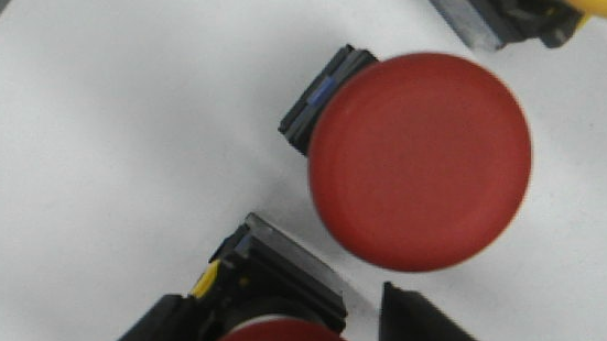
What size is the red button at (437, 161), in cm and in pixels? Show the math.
True size ≈ 3.8 cm
Edges: (310, 167), (530, 157)
Apparent size = √((530 − 310)² + (167 − 157)²) = 220 px
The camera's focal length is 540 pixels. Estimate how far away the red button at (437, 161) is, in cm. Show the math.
Distance = focal length × true size / apparent size = 540 × 3.8 / 220 = 9.3 cm
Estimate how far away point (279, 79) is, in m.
0.16
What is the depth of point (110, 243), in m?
0.17
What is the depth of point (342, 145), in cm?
9.1
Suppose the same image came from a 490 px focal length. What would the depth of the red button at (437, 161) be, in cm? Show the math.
Distance = focal length × true size / apparent size = 490 × 3.8 / 220 = 8.5 cm
